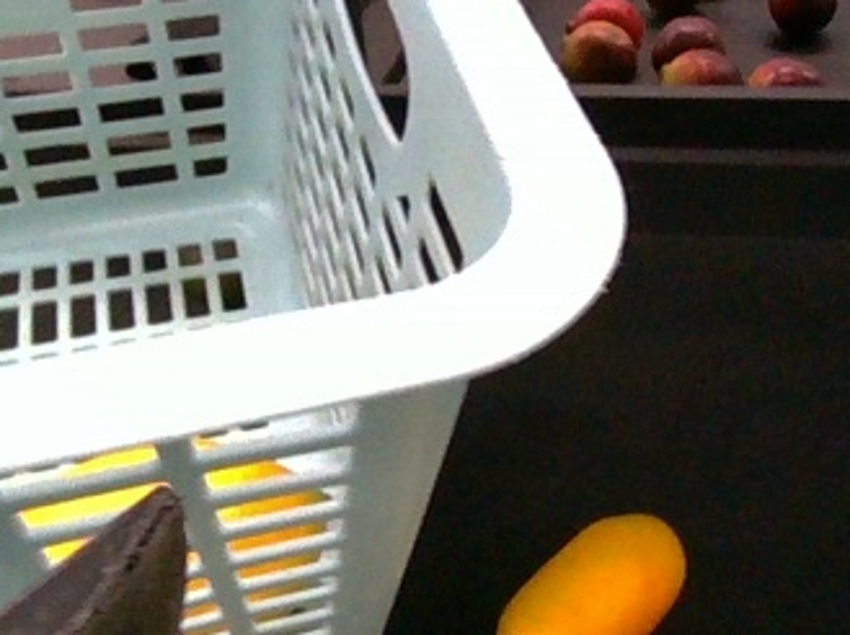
The gripper, to aim squarely at the mango at (605, 592), must move in the image down.
For alignment with the mango at (605, 592), the direction of travel is right.
For the fingers to line up with the basket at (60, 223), the hand should shift 17.9 centimetres left.
